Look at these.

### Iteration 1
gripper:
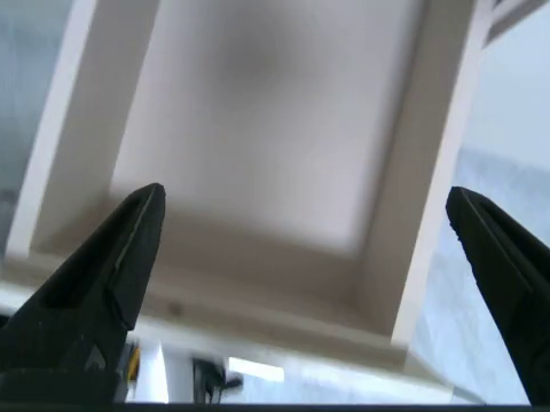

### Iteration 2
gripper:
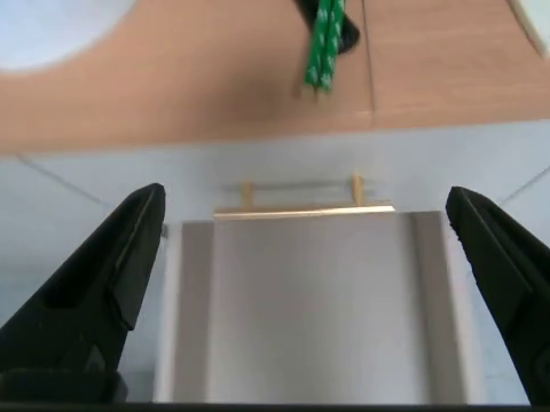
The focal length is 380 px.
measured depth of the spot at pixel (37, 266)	0.709 m.
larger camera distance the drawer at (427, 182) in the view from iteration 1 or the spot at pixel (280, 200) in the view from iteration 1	The spot at pixel (280, 200) in the view from iteration 1.
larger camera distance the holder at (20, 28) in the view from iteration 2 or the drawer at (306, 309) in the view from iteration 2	The drawer.
